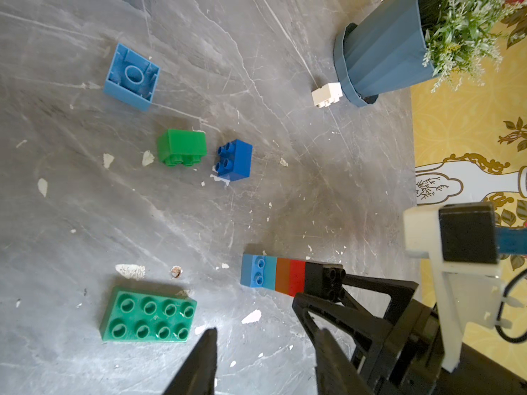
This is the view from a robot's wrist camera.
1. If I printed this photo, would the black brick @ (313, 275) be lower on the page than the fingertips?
No.
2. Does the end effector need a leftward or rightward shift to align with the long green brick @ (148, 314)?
left
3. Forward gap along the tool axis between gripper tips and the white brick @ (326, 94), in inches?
13
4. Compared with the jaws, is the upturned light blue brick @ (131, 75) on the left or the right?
left
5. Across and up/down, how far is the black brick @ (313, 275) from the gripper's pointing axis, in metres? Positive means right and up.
+0.05, -0.06
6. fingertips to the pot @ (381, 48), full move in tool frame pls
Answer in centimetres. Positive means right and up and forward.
+18, +13, +36
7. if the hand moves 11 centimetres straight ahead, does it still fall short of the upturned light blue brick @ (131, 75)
Yes.
